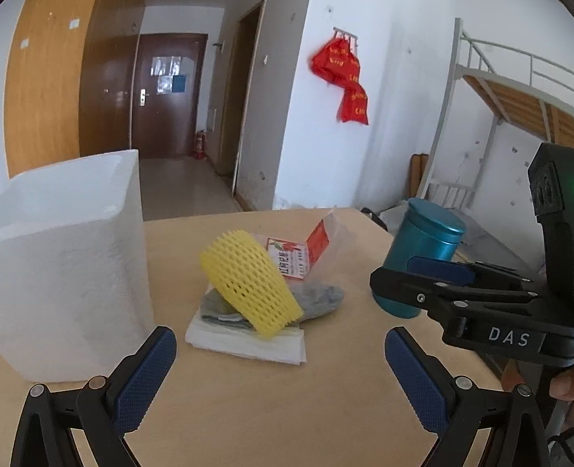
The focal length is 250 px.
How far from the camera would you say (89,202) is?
118mm

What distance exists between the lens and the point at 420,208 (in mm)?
261

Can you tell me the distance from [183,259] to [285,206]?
144.6 centimetres

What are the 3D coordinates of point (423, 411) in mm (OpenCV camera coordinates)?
(47, 59, 60)

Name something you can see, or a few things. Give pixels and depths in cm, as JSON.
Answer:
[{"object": "table", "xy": [278, 421], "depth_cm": 16.6}]

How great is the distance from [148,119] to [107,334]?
3.860m

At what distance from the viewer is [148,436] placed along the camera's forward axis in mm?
127

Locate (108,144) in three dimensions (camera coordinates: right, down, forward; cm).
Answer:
(-157.6, -83.3, 173.4)

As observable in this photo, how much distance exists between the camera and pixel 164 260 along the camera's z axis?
1.056ft

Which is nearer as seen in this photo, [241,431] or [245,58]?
[241,431]

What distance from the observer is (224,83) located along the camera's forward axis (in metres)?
2.533

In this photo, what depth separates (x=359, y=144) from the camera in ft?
5.726

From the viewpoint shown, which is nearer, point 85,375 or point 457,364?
point 85,375

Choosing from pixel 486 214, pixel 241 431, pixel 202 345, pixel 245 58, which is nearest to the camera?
pixel 241 431

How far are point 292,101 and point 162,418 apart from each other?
1.561 meters

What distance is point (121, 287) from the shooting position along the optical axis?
12.9 centimetres

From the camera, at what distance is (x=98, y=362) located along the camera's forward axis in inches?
5.66

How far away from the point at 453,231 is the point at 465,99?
2321 mm
